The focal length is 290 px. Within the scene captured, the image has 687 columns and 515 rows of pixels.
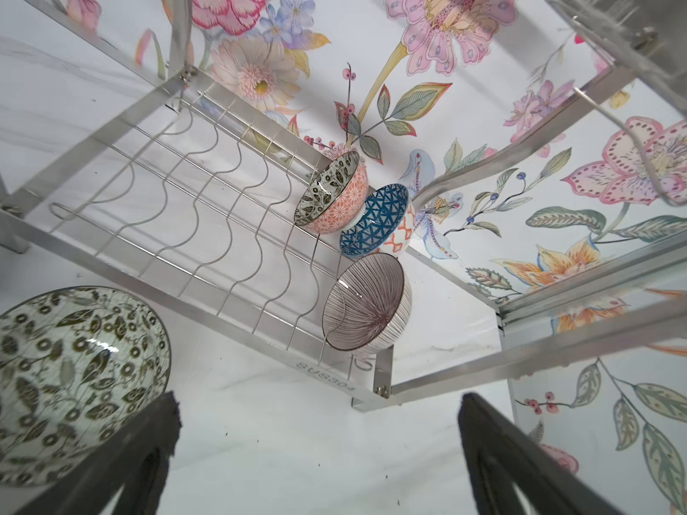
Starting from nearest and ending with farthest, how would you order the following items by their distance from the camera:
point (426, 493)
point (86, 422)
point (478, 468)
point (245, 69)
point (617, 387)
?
point (478, 468) → point (86, 422) → point (426, 493) → point (245, 69) → point (617, 387)

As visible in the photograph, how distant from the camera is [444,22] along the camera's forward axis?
353mm

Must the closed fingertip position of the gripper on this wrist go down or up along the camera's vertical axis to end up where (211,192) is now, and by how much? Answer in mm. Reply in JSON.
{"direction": "up", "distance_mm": 120}

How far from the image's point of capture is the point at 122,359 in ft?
0.768

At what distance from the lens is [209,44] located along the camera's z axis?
0.398m

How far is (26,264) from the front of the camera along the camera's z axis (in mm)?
232

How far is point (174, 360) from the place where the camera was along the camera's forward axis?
10.52 inches

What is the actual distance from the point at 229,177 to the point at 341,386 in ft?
0.877

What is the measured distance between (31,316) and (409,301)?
0.999ft

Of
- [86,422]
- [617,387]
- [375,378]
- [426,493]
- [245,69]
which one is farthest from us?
[617,387]

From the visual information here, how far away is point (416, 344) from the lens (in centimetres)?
45.4

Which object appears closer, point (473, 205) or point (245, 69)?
point (245, 69)

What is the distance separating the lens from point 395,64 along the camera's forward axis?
1.286 feet

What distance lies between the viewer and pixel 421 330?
0.474 meters

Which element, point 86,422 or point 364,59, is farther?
point 364,59

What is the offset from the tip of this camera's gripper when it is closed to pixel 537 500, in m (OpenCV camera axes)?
(0.052, 0.003, -0.027)

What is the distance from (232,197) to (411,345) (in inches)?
12.78

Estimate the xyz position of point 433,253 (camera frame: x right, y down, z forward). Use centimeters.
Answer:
(18.1, -0.9, 61.2)

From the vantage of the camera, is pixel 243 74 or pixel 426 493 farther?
pixel 243 74

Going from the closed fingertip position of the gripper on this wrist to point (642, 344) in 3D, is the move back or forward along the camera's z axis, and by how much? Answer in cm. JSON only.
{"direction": "forward", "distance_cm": 8.5}

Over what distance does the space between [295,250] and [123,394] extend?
0.215m

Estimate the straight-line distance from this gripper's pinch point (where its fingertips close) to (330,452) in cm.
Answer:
26.3

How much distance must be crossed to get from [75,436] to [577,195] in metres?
0.657

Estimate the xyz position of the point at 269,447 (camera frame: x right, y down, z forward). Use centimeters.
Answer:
(-7.4, 17.3, 28.2)

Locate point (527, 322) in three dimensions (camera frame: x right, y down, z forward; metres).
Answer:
(0.375, 0.125, 0.639)

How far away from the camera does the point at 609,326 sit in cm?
18.1

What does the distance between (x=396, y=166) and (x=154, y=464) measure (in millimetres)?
488
